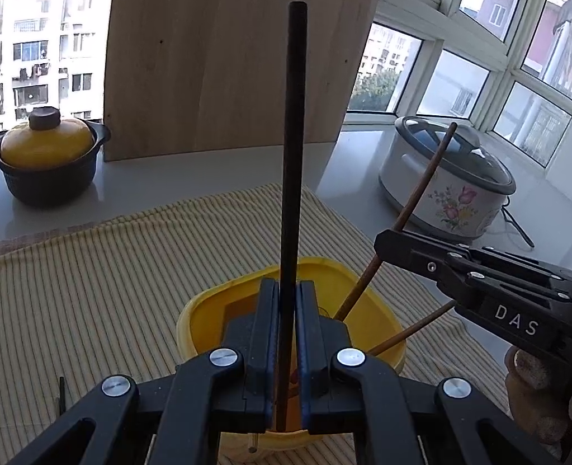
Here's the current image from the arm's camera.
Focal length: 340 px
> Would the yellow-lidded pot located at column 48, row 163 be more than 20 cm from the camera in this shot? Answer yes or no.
yes
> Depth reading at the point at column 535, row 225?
83.7 cm
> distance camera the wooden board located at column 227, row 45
52.1 cm
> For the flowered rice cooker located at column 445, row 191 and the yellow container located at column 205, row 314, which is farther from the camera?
the flowered rice cooker
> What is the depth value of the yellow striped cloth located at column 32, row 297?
30.0 cm
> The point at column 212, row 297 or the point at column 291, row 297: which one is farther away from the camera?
the point at column 212, row 297
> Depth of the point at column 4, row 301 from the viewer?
27.9 cm
